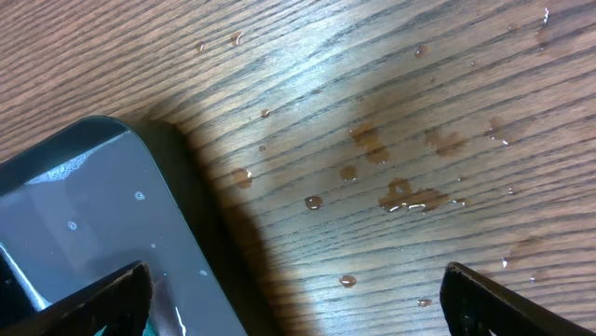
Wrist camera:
From where this photo was taken, how far away is the spot at pixel column 521, row 104 in m? 0.143 m
Tell me the distance from the viewpoint to the spot at pixel column 249, row 178. In m, please. 0.177 m
From the camera's point of view, is the spot at pixel column 508, row 38 more than 0.065 m away? True or false? True
